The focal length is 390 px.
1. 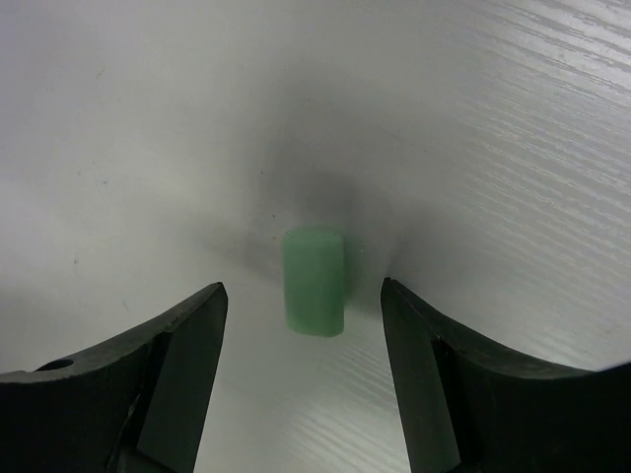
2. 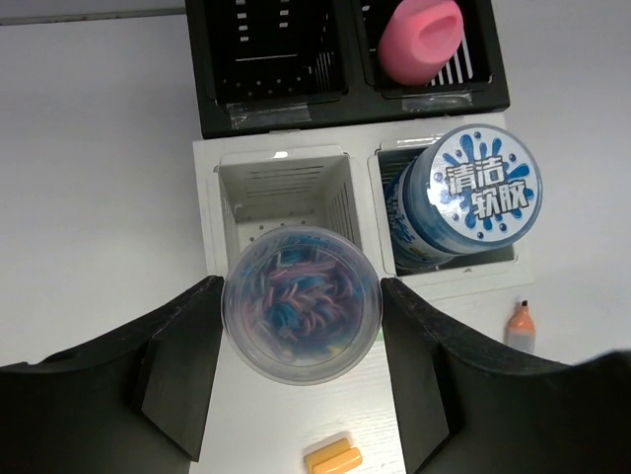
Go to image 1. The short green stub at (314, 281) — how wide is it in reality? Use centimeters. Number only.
2.3
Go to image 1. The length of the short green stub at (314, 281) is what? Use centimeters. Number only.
4.1
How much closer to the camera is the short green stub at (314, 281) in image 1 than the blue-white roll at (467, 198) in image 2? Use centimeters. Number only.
4.4
